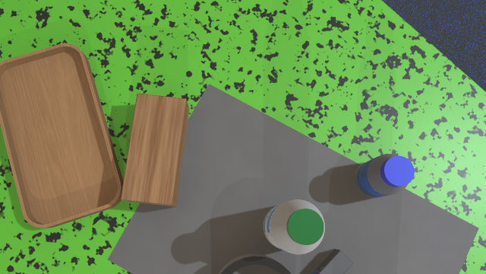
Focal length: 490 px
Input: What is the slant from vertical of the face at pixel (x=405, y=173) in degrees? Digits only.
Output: 90
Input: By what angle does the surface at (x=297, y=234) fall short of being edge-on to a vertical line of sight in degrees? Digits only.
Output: 90
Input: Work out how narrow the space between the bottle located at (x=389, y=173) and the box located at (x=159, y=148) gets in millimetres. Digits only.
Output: 201
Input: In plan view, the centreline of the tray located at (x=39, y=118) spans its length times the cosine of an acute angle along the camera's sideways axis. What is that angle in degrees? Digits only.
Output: 72
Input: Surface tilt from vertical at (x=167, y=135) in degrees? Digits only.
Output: 90
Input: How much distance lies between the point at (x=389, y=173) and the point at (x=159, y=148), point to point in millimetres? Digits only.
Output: 238
